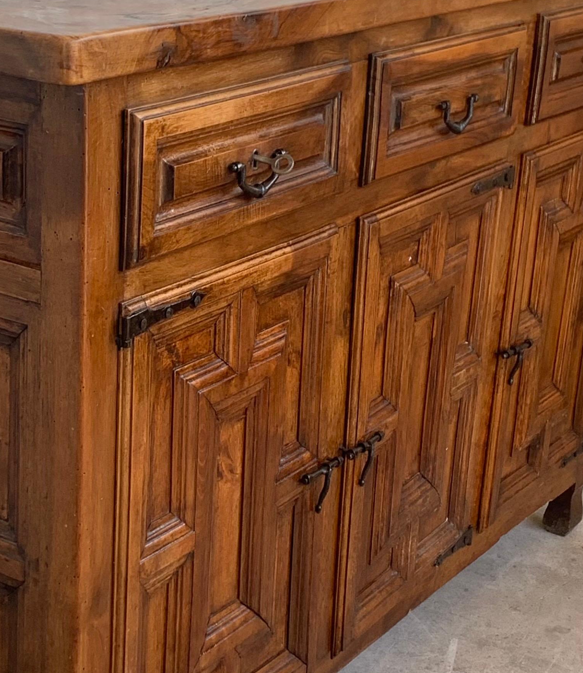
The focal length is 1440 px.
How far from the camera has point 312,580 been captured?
2.14 metres

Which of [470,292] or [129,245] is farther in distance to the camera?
[470,292]

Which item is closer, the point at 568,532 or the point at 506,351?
the point at 506,351

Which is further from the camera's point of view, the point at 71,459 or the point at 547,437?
the point at 547,437

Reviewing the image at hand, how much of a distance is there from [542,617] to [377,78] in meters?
1.30

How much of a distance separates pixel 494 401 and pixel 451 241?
1.34ft

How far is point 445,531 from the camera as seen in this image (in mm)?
2566

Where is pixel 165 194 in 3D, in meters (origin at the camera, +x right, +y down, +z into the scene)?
(-0.14, -0.16, 1.62)

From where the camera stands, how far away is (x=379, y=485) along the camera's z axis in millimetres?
2292

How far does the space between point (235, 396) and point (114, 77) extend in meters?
0.51

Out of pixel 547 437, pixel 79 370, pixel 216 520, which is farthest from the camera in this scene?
pixel 547 437

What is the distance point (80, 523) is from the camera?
1.62 m

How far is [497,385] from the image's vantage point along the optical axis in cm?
261

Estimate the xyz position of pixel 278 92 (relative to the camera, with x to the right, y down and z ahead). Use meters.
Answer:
(-0.02, -0.29, 1.76)

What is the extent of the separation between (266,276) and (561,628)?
4.10ft

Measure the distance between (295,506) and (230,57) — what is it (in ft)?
2.28

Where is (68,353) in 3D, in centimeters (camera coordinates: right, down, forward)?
(-24, 2, 157)

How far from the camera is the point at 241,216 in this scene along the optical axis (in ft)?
5.78

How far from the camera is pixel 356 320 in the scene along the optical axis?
2.08 meters

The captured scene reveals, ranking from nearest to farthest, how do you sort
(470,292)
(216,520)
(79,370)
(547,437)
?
(79,370)
(216,520)
(470,292)
(547,437)

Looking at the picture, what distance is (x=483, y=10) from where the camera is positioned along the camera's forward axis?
2198mm

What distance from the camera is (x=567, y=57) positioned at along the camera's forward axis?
2497mm

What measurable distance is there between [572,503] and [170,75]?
1.82 m
